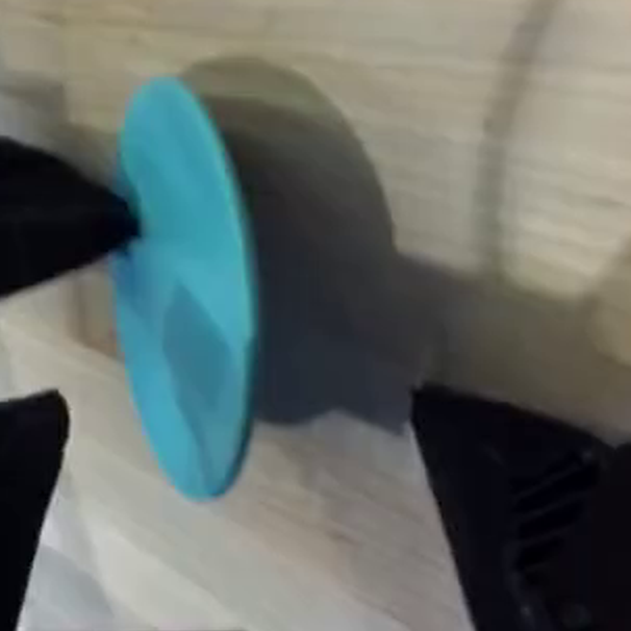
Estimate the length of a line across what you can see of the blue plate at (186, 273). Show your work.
Real size: about 10.8 cm
Opposite edges: (185, 86), (185, 492)
Size in pixels = 492 - 86 = 406 px
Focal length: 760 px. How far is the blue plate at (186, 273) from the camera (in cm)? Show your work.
Depth = focal length * real size / size in pixels = 760 * 10.8 / 406 = 20.2 cm
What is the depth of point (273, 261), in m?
0.221
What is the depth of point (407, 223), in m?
0.188
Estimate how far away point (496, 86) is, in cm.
16.2
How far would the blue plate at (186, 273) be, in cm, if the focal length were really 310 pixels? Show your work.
Depth = focal length * real size / size in pixels = 310 * 10.8 / 406 = 8.2 cm
